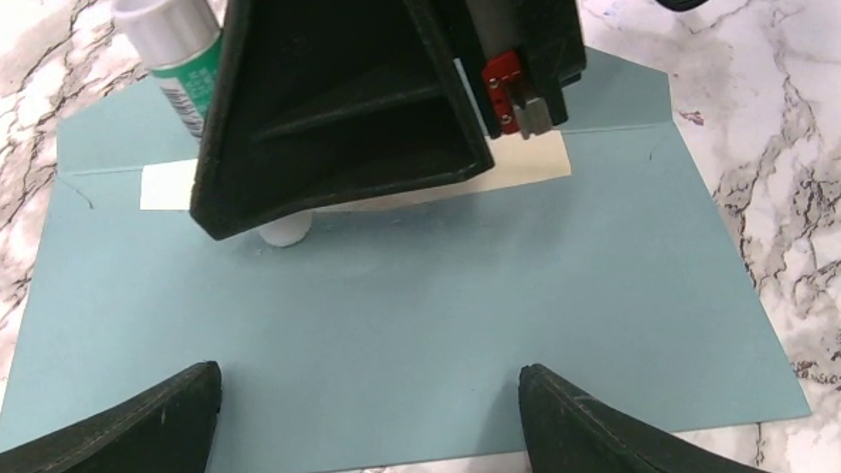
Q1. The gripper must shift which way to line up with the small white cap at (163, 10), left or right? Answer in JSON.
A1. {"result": "left"}

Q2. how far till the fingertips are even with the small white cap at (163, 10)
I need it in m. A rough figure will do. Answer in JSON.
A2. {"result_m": 0.04}

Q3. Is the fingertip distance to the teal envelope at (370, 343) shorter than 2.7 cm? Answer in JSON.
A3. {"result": true}

